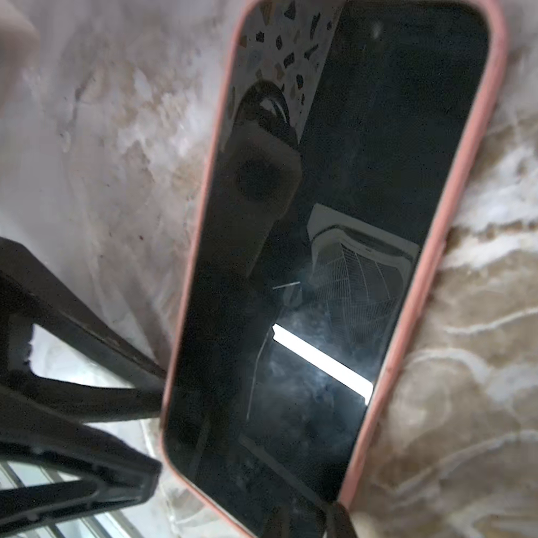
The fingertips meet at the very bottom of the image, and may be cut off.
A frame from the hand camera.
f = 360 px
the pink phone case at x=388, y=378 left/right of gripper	right
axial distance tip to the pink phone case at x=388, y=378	0.6 in
